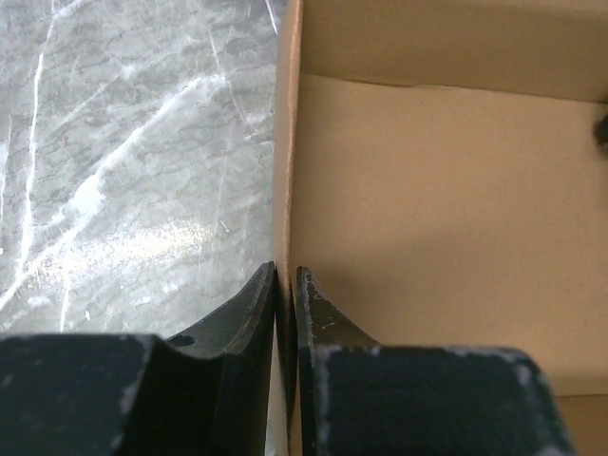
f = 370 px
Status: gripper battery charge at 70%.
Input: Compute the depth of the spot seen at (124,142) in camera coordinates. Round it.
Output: Somewhere near 0.19 metres.
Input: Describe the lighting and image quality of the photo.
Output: The photo is fairly evenly lit and reasonably clear, with a soft glare on the grey surface and slight softness in places.
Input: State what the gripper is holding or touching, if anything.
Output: The gripper's dark fingers are on either side of the edge of a brown cardboard wall, seemingly gripping it.
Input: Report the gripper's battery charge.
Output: The gripper's battery charge is 70%.
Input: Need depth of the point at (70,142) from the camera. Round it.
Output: The camera is 0.18 metres from the point at (70,142).
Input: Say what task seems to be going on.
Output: The gripper seems to be grasping the side of an open cardboard box, perhaps to move it.
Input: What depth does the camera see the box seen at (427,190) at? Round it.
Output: Somewhere near 0.20 metres.
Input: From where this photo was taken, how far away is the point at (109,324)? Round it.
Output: It's roughly 0.18 metres from the lens.
